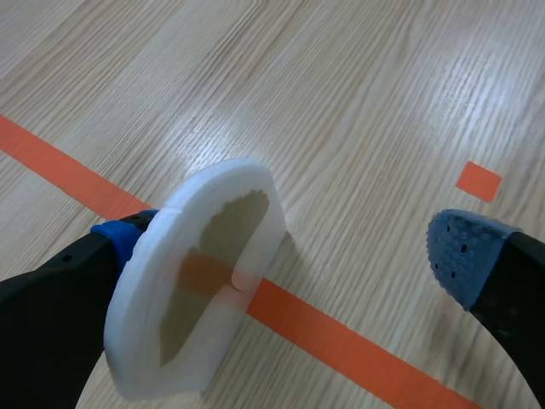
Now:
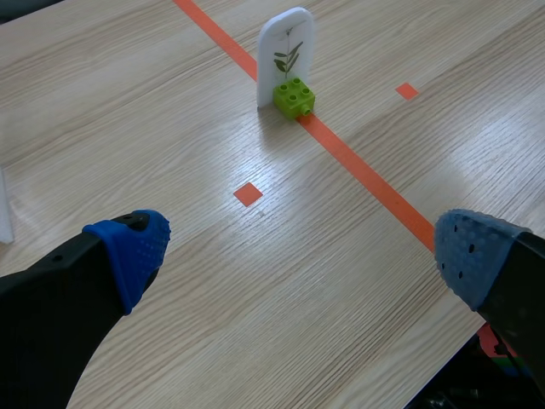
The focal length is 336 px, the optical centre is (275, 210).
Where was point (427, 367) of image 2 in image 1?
out of view
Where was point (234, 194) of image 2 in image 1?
out of view
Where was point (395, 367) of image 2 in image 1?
out of view
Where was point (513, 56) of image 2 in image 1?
out of view
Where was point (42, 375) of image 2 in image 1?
on the gripper
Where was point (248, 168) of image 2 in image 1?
out of view
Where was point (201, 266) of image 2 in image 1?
out of view
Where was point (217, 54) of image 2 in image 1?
hidden
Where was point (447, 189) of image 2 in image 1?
out of view
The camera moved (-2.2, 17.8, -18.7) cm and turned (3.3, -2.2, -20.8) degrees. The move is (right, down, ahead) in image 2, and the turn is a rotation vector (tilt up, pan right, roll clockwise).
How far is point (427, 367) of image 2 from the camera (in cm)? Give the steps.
Same point in image 1: out of view, so can't triangulate
Depth ≈ 24.7 cm
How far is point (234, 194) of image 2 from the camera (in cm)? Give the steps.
Same point in image 1: out of view, so can't triangulate
Depth ≈ 30.6 cm
